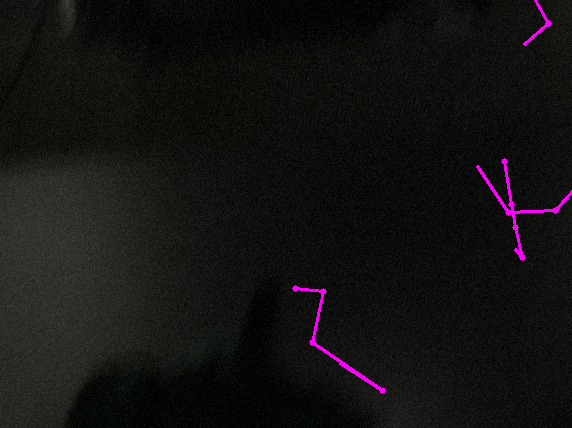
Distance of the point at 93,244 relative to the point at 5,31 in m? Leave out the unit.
0.945
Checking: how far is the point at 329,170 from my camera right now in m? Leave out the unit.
0.418
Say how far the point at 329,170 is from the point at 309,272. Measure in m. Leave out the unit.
0.082
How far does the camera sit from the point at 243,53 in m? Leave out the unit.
1.127
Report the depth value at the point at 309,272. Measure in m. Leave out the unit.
0.439
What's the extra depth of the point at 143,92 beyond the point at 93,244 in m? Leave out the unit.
0.722
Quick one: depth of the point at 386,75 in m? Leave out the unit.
1.087
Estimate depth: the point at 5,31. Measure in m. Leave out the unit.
1.210
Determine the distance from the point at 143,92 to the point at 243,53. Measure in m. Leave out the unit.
0.224
